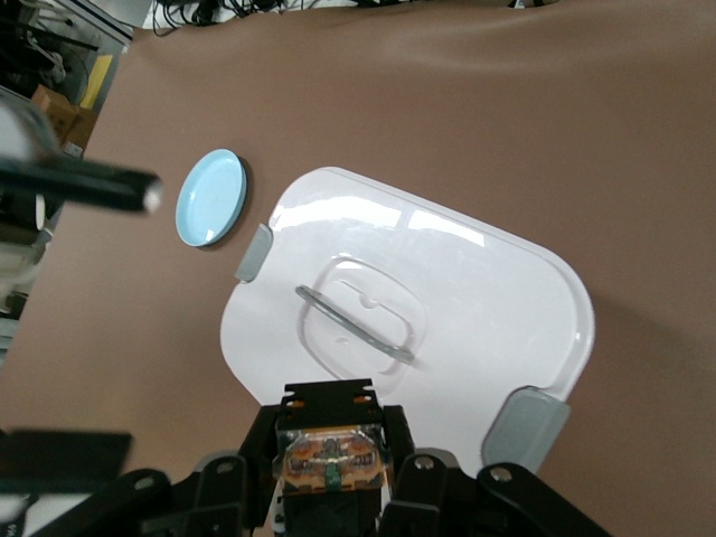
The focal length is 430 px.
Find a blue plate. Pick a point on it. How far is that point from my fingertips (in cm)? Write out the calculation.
Where the fingertips would meet: pixel (332, 428), depth ~ 16.4 cm
Blue plate: pixel (213, 196), depth ~ 78.3 cm
Forward = object depth - fingertip depth = 78.3 - 16.4 = 61.9 cm
Right of the fingertips ~ -25.6 cm
Down from the fingertips ~ -19.4 cm
Straight-line distance = sqrt(forward**2 + right**2 + down**2) = sqrt(61.9**2 + (-25.6)**2 + (-19.4)**2) = 69.7 cm
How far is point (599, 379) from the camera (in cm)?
39.3
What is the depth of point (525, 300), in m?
0.30
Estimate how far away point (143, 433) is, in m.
0.76
